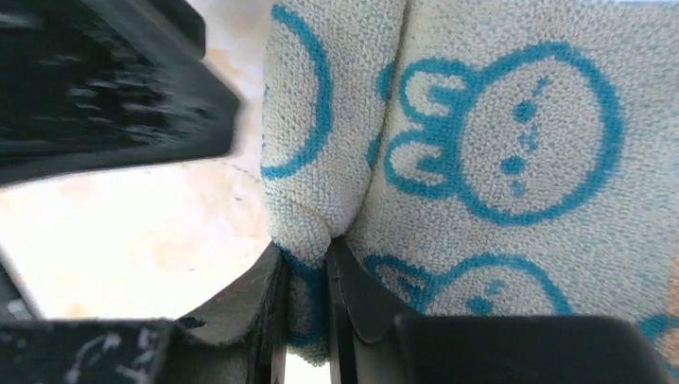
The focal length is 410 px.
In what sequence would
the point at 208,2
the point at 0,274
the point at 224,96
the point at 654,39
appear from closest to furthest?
the point at 224,96 < the point at 654,39 < the point at 208,2 < the point at 0,274

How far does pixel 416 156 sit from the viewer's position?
0.123 metres

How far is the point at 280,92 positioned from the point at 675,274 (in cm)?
11.9

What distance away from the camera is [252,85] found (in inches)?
6.17

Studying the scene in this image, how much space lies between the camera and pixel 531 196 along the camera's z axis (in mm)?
120

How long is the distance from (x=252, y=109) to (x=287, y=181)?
2.13 inches

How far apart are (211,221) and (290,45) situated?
9.2cm

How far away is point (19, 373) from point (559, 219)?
125 mm

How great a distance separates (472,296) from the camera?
126mm

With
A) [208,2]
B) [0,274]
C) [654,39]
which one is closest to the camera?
[654,39]

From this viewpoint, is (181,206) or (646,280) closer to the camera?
(646,280)

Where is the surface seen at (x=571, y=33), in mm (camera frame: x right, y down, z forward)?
(63, -43, 112)

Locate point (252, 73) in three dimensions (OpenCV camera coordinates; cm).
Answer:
(-3.4, -4.6, 15.6)

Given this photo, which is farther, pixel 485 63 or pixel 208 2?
pixel 208 2

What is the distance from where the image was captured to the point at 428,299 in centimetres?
12.9

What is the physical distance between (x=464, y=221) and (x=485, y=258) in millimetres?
13

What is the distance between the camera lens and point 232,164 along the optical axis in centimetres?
16.5

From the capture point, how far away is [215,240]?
0.173 metres

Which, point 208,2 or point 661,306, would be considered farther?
point 208,2

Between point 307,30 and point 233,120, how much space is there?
0.050 meters

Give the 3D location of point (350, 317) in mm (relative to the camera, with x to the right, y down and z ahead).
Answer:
(2, 24, 78)

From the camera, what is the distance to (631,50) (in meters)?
0.109

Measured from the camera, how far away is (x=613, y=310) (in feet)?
0.389
